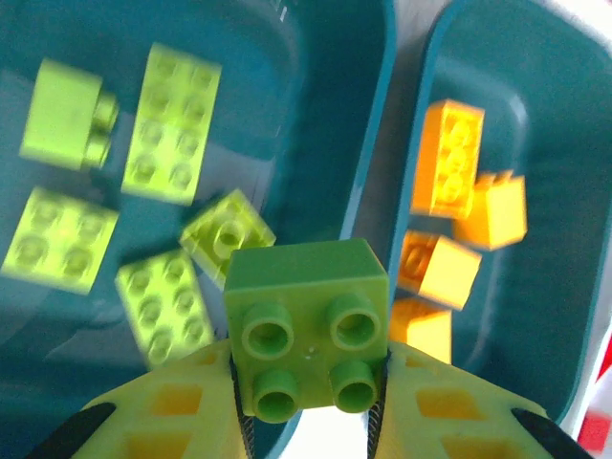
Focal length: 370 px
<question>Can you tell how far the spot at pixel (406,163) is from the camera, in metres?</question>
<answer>0.164 m</answer>
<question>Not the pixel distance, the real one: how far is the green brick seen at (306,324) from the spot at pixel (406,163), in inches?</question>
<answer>4.5 in</answer>
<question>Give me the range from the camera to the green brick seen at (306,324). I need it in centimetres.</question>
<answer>6.9 cm</answer>
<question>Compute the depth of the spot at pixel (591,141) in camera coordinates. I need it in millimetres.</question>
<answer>239 mm</answer>
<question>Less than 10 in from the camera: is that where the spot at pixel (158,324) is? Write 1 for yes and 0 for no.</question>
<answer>1</answer>
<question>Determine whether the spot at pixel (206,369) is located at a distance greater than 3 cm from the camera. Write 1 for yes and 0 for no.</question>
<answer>1</answer>
